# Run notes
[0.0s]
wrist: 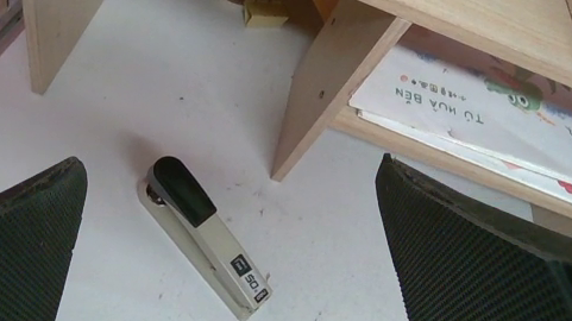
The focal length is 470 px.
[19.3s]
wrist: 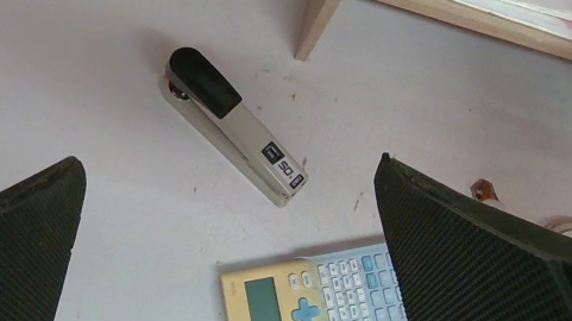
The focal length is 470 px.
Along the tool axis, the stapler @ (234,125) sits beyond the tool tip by 14.2cm.
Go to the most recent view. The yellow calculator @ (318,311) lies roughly 24.7cm from the fingertips.
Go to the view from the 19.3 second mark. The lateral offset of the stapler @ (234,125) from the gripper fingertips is 0.2cm right.
